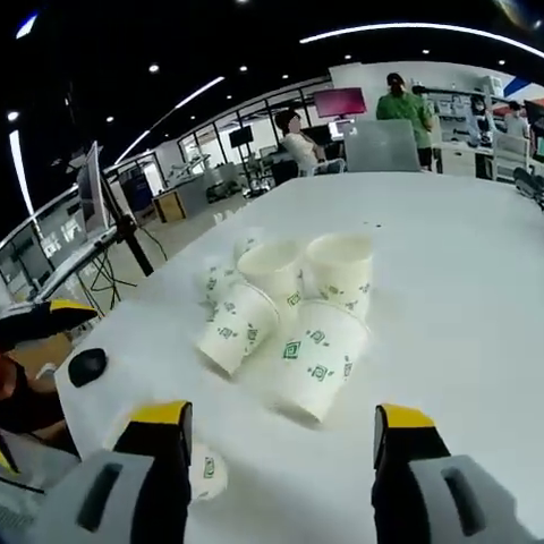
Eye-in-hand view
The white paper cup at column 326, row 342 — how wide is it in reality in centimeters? 5.5 centimetres
